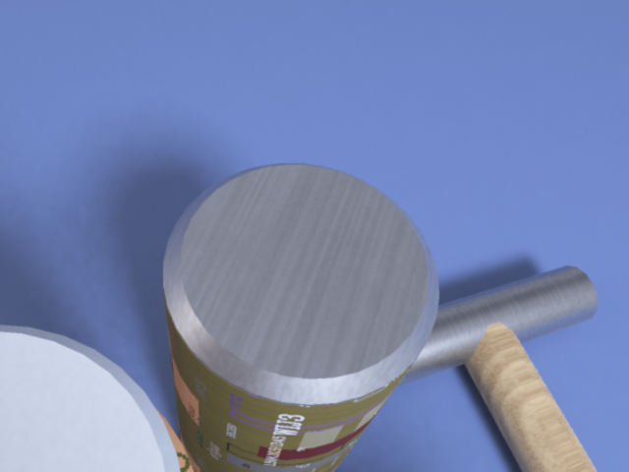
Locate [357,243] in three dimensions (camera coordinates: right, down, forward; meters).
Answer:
(0.010, 0.002, 0.147)

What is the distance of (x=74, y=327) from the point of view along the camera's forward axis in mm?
251

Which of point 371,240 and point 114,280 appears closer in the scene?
point 371,240

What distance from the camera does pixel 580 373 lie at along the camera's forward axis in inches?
10.82

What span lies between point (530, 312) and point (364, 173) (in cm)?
11.2

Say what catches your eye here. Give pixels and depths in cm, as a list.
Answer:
- can [291,316]: 13.3 cm

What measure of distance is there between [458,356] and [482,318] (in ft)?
0.06

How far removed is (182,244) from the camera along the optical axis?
13.9 centimetres

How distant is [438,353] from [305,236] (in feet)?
0.40

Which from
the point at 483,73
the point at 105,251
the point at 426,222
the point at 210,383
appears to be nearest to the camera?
the point at 210,383

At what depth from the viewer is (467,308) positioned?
25.5cm

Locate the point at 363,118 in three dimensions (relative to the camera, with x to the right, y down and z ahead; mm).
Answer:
(28, -67, 346)

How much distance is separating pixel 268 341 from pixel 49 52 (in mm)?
280

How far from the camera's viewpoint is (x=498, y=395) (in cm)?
24.2

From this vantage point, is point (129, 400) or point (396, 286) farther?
point (396, 286)

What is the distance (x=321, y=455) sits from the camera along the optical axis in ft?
0.55

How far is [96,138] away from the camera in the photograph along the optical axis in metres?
0.31

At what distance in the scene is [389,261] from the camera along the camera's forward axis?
0.476 ft
